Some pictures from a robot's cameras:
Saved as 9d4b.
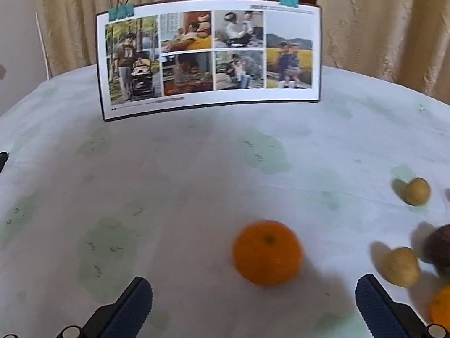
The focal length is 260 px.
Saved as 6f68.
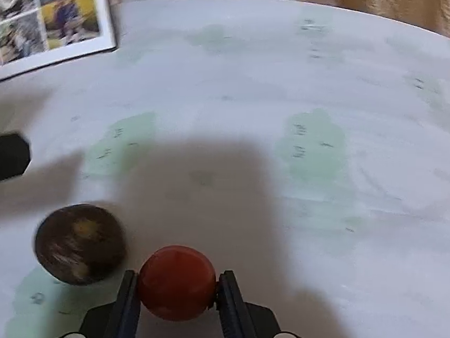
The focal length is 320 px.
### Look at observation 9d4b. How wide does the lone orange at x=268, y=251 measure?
0.040 m.

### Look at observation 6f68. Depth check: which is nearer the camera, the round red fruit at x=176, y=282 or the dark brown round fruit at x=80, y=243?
The round red fruit.

